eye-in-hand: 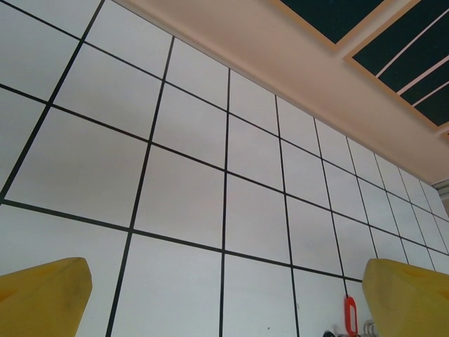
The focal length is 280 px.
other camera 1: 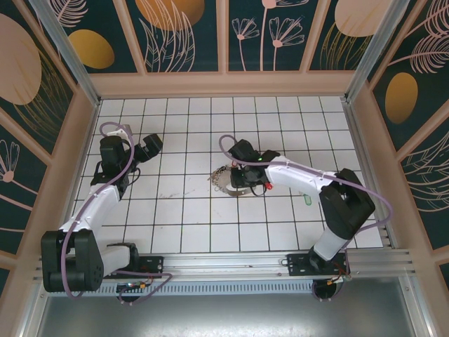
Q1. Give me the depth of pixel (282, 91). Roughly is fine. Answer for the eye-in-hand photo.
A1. 53 cm

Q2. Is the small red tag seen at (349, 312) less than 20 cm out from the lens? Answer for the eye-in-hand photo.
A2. no

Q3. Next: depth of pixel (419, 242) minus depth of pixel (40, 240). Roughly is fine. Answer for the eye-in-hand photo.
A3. 35 cm

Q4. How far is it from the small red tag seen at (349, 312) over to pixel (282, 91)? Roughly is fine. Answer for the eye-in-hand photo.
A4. 38 cm

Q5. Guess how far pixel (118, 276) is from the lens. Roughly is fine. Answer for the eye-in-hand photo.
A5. 23 cm

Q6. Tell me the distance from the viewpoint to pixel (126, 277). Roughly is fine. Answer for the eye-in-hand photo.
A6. 23 cm

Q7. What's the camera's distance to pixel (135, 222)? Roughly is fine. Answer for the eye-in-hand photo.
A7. 25 cm

